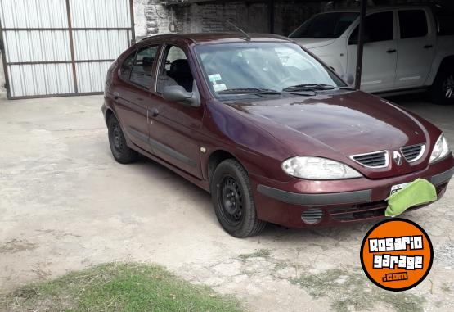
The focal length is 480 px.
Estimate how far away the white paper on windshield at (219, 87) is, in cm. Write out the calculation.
Endpoints: (213, 88), (226, 86)
Actual size ≈ 11.8 cm
Apparent size = sqrt((226 - 213)^2 + (88 - 86)^2) = 13 px
Distance = focal length * actual size / apparent size = 480 * 11.8 / 13 = 435.7 cm
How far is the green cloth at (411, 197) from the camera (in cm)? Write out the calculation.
Endpoints: (384, 212), (436, 191)
Actual size ≈ 41.3 cm
Apparent size = sqrt((436 - 384)^2 + (212 - 191)^2) = 56 px
Distance = focal length * actual size / apparent size = 480 * 41.3 / 56 = 354.0 cm
